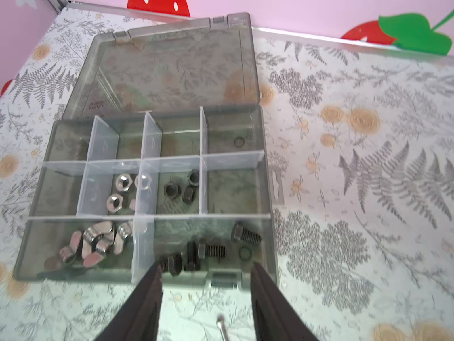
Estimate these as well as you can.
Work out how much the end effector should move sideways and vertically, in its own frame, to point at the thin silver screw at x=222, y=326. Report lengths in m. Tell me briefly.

Move 0.018 metres to the right and 0.162 metres down.

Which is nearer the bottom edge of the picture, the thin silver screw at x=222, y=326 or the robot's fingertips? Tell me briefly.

The thin silver screw at x=222, y=326 is closer to the bottom edge than the robot's fingertips.

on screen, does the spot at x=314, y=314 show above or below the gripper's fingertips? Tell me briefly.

The spot at x=314, y=314 appears below the gripper's fingertips in the image.

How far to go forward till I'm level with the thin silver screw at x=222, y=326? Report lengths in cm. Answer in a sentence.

Along the tool axis, the thin silver screw at x=222, y=326 sits beyond the tool tip by 5.8 centimetres.

